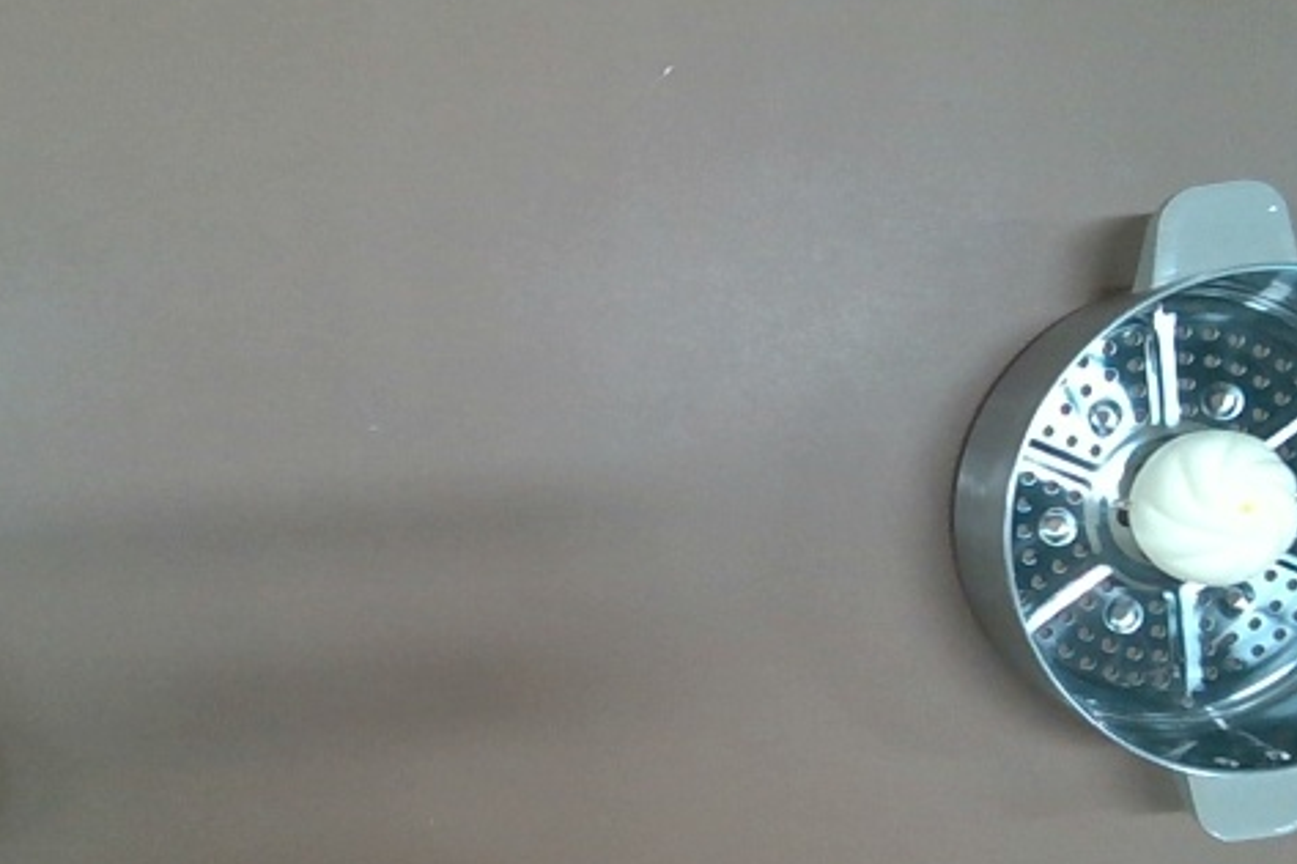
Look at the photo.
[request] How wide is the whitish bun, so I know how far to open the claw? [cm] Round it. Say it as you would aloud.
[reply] eight centimetres
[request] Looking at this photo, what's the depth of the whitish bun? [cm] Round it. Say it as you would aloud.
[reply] fifty-one centimetres
